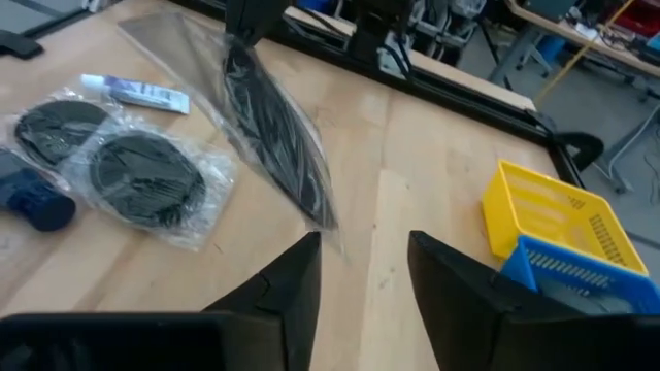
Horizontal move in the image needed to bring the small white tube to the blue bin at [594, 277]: right.
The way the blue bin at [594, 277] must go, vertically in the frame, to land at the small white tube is up.
